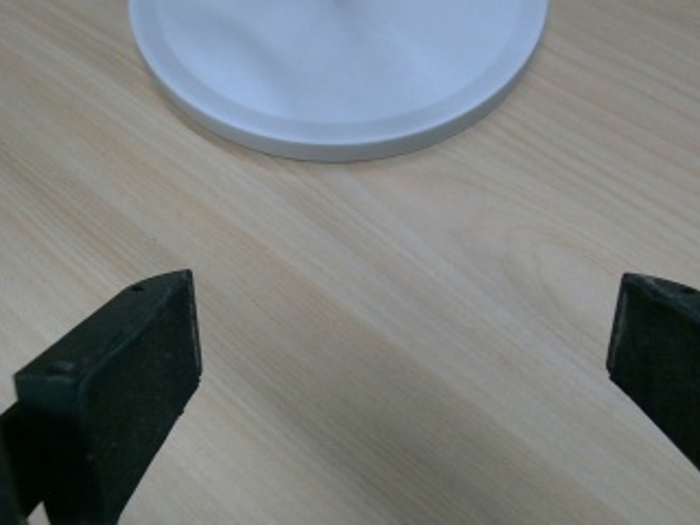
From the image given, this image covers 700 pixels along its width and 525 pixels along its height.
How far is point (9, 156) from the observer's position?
0.215 meters

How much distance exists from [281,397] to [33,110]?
17.8cm

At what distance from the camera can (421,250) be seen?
0.193 m

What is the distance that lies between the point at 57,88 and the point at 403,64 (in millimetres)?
164

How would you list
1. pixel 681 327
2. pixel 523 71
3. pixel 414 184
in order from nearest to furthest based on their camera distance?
pixel 681 327
pixel 414 184
pixel 523 71

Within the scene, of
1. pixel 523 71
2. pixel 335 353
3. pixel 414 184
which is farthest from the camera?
pixel 523 71

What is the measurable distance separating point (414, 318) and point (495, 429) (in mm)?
49

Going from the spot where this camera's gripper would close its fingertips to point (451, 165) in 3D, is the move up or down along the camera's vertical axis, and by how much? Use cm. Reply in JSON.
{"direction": "up", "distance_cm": 4.9}

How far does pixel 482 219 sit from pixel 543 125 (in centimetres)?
5.8

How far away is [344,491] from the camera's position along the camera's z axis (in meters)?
0.162

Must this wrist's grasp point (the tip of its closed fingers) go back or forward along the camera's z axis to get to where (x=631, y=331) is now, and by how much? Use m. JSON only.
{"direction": "back", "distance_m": 0.022}

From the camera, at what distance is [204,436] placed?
169mm

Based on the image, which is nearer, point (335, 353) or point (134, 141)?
point (335, 353)

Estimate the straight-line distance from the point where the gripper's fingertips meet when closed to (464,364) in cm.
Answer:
7.8

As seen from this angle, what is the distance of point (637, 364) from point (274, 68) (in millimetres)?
190

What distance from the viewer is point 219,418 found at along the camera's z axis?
171mm

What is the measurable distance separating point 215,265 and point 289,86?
0.285ft

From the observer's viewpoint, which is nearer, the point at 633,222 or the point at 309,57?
the point at 633,222

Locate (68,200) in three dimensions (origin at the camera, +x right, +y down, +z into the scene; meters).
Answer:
(-0.120, -0.027, 0.206)

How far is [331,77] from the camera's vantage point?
21.4 cm

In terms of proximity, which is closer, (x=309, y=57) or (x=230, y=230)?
(x=230, y=230)

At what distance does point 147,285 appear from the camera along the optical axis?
0.088m

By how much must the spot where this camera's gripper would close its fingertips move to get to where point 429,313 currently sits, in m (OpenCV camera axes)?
(0.019, 0.013, 0.072)

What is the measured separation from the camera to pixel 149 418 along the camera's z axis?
7.8cm

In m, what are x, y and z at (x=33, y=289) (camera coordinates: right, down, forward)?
(-0.126, 0.011, 0.191)

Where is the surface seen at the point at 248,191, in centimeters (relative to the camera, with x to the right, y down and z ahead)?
(-4.3, -3.1, 20.5)

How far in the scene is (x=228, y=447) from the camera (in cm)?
16.8
